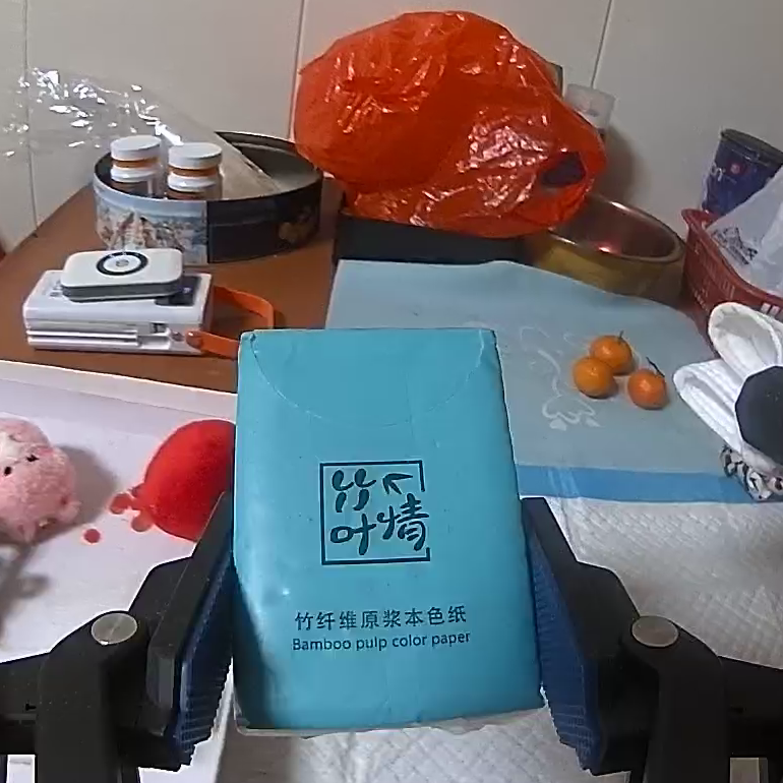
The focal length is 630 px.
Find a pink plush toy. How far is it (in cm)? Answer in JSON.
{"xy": [18, 477], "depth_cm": 29.3}
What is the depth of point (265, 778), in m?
0.23
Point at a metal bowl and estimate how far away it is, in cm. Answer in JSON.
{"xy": [617, 233], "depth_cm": 69.1}
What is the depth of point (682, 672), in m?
0.07
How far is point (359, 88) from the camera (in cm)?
55.0
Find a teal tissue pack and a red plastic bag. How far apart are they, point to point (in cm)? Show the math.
Teal tissue pack: at (379, 532), depth ≈ 9.7 cm
Red plastic bag: at (430, 114), depth ≈ 55.4 cm
Gap across the image ≈ 26.4 cm
Depth gap = 55.4 - 9.7 = 45.7 cm
Distance = √(gap across the image² + depth gap²) = √(26.4² + 45.7²) = 52.8 cm
